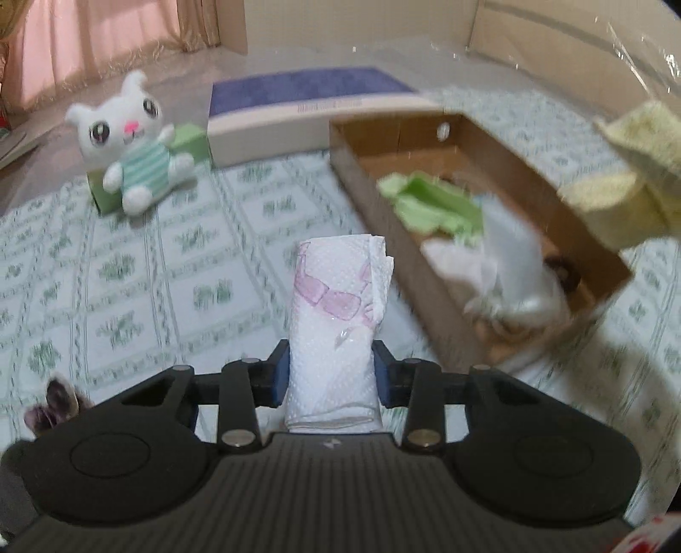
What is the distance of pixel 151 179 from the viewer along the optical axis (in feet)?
1.10

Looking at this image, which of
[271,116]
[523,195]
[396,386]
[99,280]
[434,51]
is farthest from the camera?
[434,51]

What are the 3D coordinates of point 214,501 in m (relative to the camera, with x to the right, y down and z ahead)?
(-0.020, 0.040, 0.041)

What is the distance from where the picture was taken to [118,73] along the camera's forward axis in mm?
1218

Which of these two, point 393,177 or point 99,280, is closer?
point 99,280

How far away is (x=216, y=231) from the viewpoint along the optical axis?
329mm

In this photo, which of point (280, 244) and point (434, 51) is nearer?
point (280, 244)

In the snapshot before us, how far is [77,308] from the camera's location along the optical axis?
25.1cm

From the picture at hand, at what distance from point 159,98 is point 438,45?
119.3 centimetres

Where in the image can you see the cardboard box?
[613, 260]

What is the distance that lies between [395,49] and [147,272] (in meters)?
1.20

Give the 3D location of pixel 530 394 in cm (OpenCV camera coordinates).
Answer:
(5.6, 3.5, 7.2)

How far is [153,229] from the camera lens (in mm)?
330

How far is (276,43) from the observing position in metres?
0.99

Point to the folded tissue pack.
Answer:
(334,323)

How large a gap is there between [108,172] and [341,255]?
0.32 meters

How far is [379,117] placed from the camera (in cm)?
38.1

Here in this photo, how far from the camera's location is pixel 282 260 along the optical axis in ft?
0.98

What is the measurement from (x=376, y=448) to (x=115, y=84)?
5.605 feet
